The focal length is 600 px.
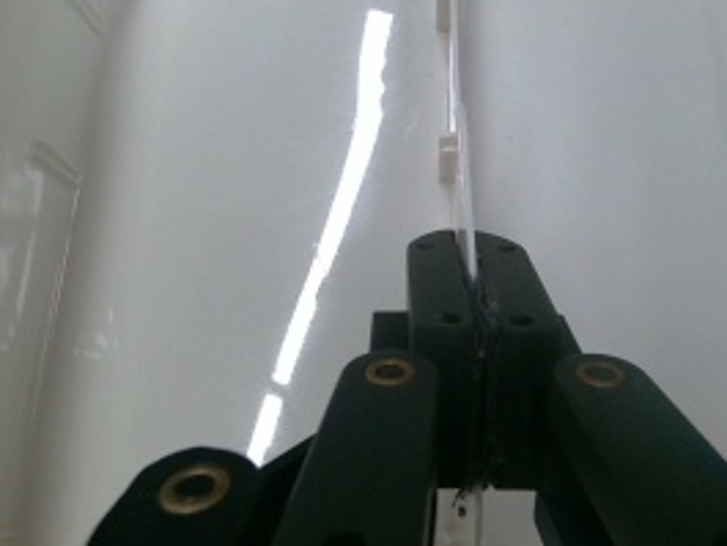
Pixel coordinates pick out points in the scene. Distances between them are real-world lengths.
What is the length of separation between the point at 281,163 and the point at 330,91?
3.2 cm

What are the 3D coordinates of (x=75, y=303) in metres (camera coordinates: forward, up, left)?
(0.202, -0.010, 0.093)

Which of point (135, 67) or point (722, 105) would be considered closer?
point (722, 105)

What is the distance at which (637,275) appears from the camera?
0.591 feet

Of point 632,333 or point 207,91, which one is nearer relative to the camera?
point 632,333

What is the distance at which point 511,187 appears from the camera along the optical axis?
19.4cm

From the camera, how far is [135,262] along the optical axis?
0.205 meters

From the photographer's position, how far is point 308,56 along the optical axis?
0.721ft

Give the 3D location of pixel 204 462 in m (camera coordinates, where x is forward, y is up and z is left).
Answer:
(0.066, -0.021, 0.017)

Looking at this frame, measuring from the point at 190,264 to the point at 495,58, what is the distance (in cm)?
12.6

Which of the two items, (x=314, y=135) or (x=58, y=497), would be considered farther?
(x=314, y=135)

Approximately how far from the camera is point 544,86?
0.203 meters

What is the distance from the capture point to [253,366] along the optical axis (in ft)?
0.619

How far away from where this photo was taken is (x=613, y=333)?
17.6cm

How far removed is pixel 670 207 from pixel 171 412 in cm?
17.1

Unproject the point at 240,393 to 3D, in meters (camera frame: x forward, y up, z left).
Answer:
(0.186, -0.037, 0.037)

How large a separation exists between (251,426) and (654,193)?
0.486ft

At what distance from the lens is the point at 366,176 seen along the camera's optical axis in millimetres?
203

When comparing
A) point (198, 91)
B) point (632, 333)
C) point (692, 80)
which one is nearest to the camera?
point (632, 333)

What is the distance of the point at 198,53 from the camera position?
0.226 meters

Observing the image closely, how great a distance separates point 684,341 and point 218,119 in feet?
0.565

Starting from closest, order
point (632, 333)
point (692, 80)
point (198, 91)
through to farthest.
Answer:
point (632, 333) → point (692, 80) → point (198, 91)

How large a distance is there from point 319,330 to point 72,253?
88 mm
